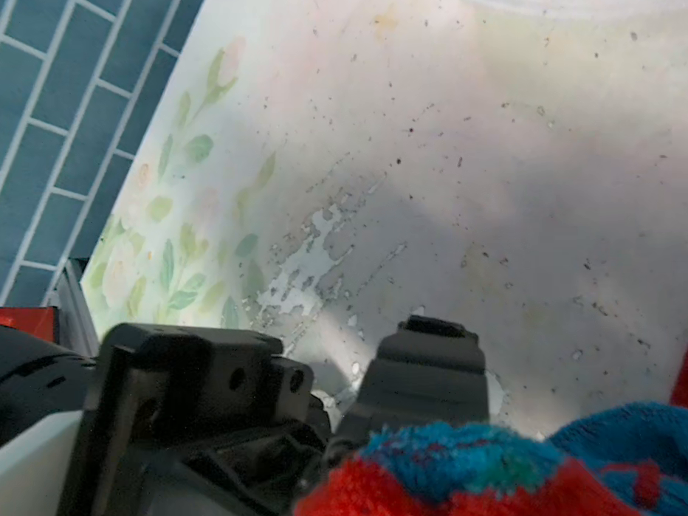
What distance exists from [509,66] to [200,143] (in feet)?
1.040

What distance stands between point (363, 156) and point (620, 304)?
0.177 metres

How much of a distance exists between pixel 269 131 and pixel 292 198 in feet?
0.226

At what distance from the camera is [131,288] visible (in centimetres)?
52.0

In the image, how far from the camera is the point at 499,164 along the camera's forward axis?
0.781 feet

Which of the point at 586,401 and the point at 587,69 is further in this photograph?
the point at 587,69

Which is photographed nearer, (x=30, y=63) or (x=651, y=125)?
(x=651, y=125)

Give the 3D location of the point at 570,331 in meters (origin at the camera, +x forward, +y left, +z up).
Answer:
(0.197, -0.096, -0.029)

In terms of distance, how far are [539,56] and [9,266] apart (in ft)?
2.089

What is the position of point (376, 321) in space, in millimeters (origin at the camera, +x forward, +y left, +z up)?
(277, -20, -33)

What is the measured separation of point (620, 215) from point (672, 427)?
0.268 ft

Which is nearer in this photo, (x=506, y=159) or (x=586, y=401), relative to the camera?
(x=586, y=401)

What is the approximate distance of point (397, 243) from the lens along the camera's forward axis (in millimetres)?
277

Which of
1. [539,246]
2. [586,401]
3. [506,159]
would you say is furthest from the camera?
[506,159]

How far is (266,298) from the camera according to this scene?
14.01 inches

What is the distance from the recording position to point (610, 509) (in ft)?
0.252

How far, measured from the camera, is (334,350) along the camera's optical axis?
0.975ft

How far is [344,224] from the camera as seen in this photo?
31.2cm

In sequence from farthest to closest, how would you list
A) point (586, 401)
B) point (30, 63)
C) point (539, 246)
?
point (30, 63) > point (539, 246) > point (586, 401)

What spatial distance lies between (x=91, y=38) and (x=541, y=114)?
50.8cm

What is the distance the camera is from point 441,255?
254 millimetres

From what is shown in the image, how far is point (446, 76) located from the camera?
0.275 meters

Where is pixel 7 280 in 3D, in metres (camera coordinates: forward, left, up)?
(0.651, 0.386, -0.024)
